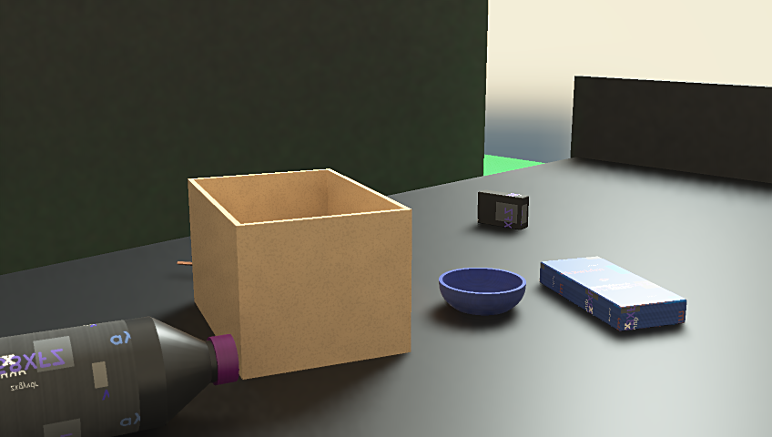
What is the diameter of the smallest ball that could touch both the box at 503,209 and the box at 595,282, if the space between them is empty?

18.5 cm

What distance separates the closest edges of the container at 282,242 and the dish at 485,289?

6.2 cm

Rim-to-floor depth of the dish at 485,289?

2.0 cm

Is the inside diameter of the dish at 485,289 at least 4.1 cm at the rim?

yes

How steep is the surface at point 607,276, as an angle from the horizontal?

0 deg

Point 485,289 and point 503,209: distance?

25.4 cm

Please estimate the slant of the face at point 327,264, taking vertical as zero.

0 deg

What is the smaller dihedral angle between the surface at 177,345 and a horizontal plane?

49 deg

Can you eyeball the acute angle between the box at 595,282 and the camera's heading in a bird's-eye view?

18 deg

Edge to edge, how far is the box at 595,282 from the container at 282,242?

17.0 cm

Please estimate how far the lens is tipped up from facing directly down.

77 deg

